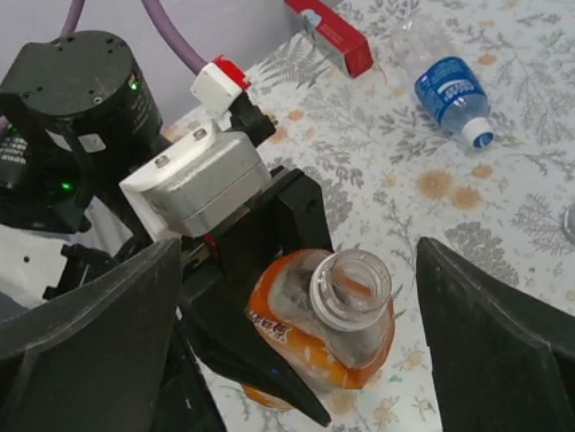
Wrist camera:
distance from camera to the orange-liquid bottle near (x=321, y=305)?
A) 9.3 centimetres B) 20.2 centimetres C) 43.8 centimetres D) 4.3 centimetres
B)
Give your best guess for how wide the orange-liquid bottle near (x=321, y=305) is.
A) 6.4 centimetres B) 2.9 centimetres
A)
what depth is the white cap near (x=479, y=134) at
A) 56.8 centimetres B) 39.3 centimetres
A)
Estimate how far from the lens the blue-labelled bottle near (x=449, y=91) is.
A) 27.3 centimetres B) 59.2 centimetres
B)
